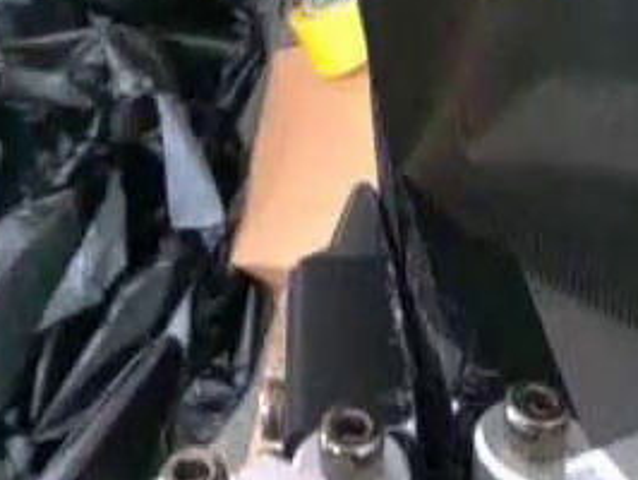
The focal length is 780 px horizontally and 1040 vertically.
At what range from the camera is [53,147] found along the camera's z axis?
80.0 centimetres

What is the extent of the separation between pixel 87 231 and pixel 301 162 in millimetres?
239

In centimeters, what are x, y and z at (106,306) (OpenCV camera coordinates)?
(-22.7, 5.2, 82.3)

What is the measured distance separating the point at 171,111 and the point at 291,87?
0.121 meters

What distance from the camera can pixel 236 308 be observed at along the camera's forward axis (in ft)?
2.619

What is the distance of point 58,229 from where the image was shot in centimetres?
79.4

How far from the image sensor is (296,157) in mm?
746

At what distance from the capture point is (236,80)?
866 millimetres

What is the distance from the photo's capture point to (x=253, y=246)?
0.764 metres

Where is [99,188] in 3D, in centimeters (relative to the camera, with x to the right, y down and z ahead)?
(-23.0, -4.1, 80.6)

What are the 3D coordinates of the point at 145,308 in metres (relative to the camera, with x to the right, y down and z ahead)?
(-0.182, 0.053, 0.804)

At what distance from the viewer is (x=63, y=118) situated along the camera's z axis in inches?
31.25

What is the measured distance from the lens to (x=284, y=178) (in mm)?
755

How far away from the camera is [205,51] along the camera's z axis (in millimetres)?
869
